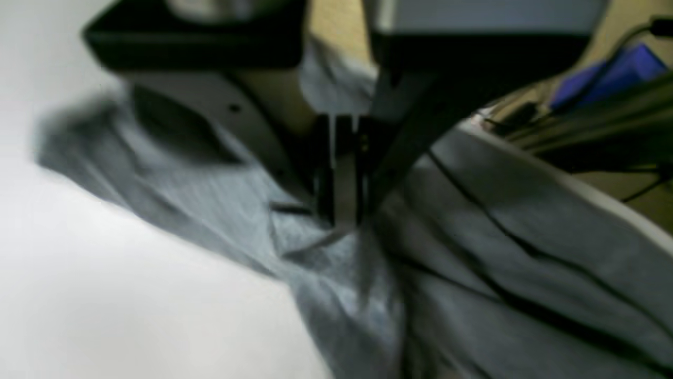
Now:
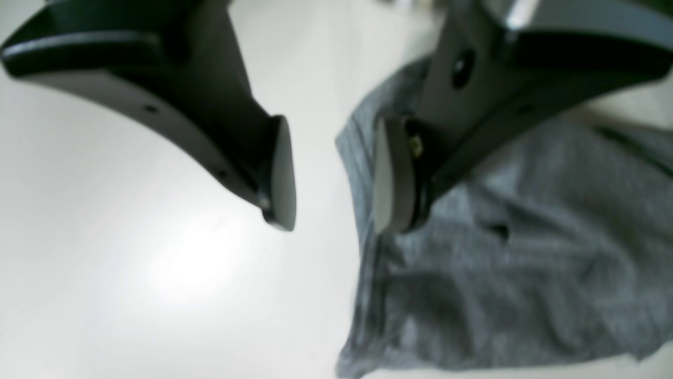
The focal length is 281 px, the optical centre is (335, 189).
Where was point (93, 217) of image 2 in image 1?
out of view
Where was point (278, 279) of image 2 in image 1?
[65, 248]
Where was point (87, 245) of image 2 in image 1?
out of view
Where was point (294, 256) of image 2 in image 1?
[86, 232]
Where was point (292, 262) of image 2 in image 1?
[82, 237]
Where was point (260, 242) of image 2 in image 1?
[63, 208]
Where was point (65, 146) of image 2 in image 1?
out of view
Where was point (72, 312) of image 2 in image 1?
out of view
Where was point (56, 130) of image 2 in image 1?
out of view
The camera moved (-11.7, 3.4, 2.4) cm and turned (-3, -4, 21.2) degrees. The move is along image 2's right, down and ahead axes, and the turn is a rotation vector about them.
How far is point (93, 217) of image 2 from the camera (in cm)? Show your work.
Same point in image 1: out of view, so can't triangulate
Depth ~ 21.6 cm
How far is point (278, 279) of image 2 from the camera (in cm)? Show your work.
Same point in image 1: (65, 248)
Lens distortion: small
Without the rotation = (65, 248) rotated by (3, 4, -21.2) degrees = (137, 313)
Shift in x = 137 - 278 = -141 px
Pixels from centre = 137 - 335 = -198 px
Depth = (focal length * move right - pixels from centre * move ahead) / shift = (281 * (-11.7) - (-198) * 2.4) / (-141) = (-3287.7 - (-475.2)) / (-141) = -2812.5 / (-141) = 19.9 cm
